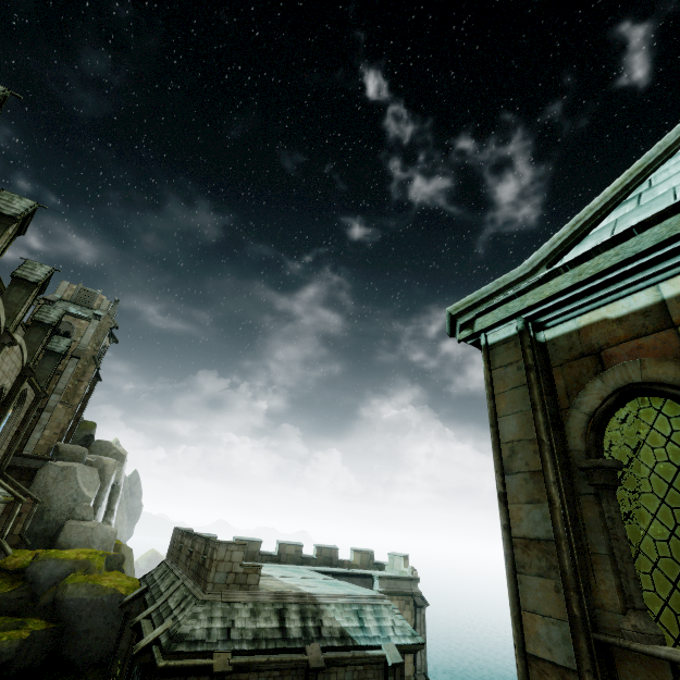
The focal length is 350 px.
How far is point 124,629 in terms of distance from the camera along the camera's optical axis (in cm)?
1876

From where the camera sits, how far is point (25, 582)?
21326 mm

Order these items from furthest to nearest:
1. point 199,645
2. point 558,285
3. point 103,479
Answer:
point 103,479, point 199,645, point 558,285

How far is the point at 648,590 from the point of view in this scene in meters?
2.70

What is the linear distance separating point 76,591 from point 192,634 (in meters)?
14.1

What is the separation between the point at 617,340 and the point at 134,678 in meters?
21.0

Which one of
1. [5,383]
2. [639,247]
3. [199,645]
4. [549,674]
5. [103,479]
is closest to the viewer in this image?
[549,674]

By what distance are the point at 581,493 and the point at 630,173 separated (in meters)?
4.67

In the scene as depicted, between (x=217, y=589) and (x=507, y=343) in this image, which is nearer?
(x=507, y=343)

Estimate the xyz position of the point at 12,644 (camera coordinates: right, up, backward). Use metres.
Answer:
(-16.42, -15.28, -17.19)

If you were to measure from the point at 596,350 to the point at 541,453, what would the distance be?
3.70 ft

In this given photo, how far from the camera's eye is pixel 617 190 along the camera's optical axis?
16.2 ft

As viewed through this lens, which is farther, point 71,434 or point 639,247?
point 71,434

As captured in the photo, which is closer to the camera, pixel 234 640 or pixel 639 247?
pixel 639 247

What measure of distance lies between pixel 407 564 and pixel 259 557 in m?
13.1

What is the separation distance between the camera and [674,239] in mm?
2948

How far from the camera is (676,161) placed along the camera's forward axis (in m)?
4.69

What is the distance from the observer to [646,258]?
312cm

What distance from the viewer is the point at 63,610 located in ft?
66.9

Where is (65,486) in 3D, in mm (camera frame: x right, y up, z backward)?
(-22634, -12141, -28451)

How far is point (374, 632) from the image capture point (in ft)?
52.5

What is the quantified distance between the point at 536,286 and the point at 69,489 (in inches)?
1462

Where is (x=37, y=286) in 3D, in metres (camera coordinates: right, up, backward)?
(-18.09, 3.17, -20.70)
